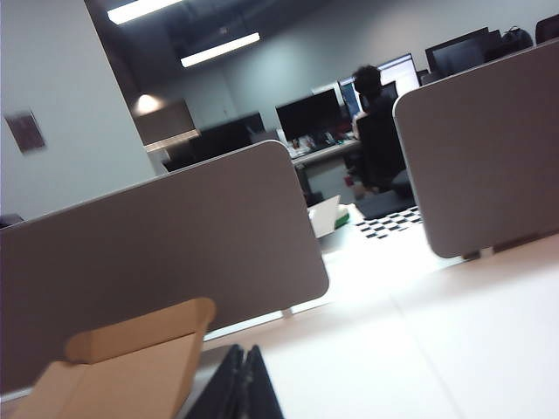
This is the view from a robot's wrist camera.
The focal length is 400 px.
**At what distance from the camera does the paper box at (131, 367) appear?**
0.64 m.

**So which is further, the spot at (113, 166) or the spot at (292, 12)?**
The spot at (292, 12).

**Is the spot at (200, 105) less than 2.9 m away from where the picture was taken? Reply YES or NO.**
NO.

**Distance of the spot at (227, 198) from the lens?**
0.74 m.

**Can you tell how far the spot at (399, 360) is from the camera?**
0.57 m.

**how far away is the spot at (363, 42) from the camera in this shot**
4.69 m.

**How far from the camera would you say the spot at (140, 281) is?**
0.77 m.

